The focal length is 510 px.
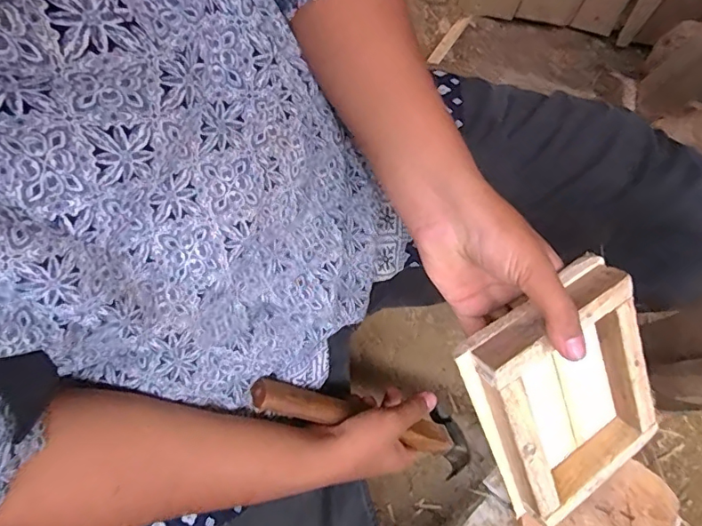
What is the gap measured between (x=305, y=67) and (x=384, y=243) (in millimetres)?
170

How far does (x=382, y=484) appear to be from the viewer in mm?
677

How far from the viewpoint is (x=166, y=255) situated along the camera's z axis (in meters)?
0.307

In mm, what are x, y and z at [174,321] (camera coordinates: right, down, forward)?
(-106, 35, 324)

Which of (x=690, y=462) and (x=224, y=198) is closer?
(x=224, y=198)

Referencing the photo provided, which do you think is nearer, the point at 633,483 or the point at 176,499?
the point at 176,499

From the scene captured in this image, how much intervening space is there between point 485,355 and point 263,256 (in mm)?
169

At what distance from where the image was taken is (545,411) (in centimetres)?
37.2

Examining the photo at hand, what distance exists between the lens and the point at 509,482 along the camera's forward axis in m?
0.379

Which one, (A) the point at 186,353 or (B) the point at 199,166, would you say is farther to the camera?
(A) the point at 186,353

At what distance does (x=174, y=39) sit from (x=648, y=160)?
455 millimetres

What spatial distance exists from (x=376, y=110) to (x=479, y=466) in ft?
1.722

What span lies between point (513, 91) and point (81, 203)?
40.4 centimetres

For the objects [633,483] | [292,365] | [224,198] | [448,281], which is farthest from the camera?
[633,483]

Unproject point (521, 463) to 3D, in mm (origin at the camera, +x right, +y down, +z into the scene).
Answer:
(118, 137, 343)

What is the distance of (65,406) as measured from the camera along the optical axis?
355mm

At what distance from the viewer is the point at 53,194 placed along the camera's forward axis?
0.765ft

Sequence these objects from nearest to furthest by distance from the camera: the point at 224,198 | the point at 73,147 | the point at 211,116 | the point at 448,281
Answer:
the point at 73,147 → the point at 211,116 → the point at 224,198 → the point at 448,281

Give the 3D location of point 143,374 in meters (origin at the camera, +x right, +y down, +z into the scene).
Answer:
(-0.151, 0.082, 0.398)

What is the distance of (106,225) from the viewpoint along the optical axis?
260 millimetres

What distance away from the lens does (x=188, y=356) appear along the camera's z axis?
39.6 cm

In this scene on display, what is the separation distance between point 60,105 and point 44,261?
67 mm

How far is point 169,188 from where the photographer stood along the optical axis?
0.299m
